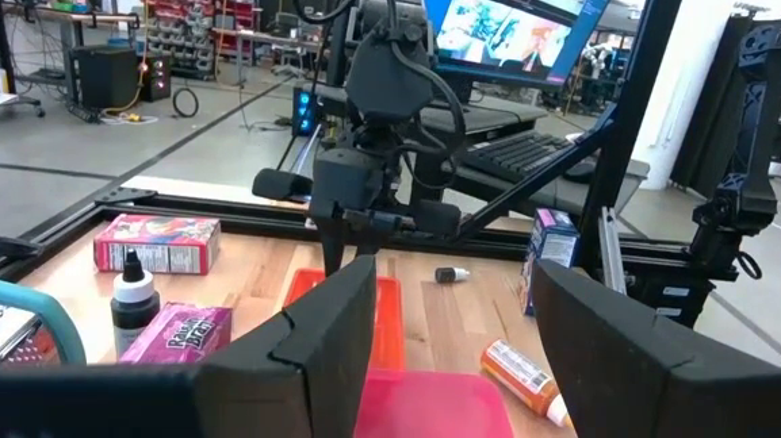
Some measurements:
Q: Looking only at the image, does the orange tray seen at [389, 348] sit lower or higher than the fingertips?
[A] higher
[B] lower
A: [B] lower
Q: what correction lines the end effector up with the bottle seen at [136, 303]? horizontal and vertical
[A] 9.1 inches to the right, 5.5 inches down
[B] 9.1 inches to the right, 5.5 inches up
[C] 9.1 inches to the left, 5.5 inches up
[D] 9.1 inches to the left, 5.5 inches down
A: [D] 9.1 inches to the left, 5.5 inches down
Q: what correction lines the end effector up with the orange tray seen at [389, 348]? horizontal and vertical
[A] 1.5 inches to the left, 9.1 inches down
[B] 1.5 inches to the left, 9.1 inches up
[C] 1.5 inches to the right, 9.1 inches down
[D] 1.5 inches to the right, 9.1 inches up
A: [A] 1.5 inches to the left, 9.1 inches down
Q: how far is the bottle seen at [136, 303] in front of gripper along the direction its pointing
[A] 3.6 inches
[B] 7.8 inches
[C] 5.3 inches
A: [B] 7.8 inches
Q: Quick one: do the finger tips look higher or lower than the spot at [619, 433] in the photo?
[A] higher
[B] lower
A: [A] higher
